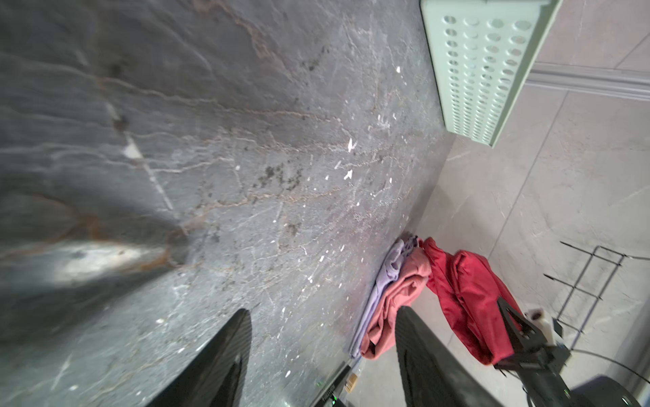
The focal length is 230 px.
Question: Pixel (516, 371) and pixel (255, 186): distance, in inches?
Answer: Estimated: 20.4 inches.

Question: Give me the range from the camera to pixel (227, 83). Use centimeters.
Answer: Depth: 8.2 centimeters.

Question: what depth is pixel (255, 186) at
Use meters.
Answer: About 0.109 meters.

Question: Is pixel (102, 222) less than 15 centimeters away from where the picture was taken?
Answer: Yes.

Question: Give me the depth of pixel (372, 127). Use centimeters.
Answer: Around 18.7 centimeters.

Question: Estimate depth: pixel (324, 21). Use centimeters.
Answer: I'd say 10.7 centimeters.

